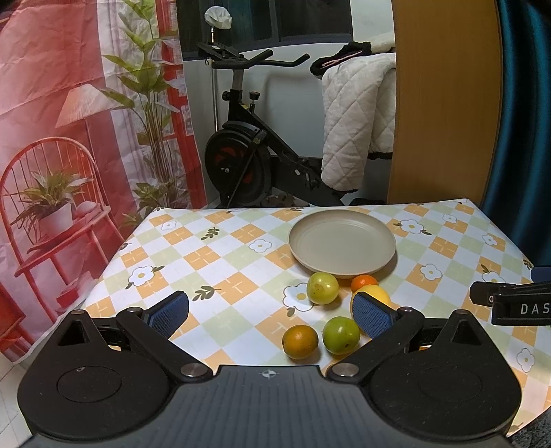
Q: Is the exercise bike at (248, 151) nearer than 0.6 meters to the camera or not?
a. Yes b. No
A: b
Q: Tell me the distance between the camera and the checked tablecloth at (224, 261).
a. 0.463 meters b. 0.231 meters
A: a
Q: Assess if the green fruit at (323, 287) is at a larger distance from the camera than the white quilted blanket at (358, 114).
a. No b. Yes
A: a
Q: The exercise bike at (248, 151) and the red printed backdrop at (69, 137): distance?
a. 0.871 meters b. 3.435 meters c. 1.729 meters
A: a
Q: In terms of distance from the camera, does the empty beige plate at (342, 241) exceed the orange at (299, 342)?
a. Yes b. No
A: a
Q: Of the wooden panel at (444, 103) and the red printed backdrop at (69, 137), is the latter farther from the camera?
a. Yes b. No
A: a
